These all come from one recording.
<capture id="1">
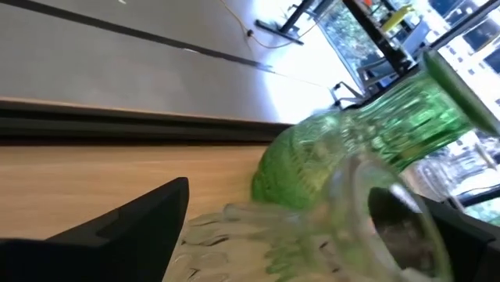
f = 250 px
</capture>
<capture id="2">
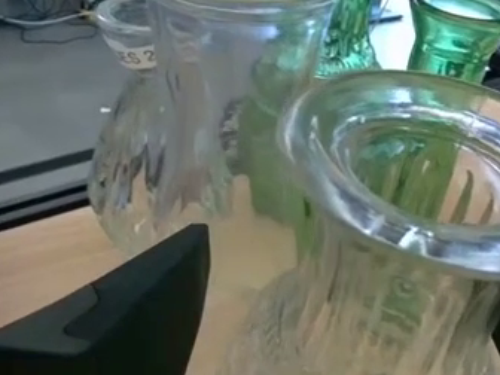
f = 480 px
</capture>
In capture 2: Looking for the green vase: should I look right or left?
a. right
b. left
a
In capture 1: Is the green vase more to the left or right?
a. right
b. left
a
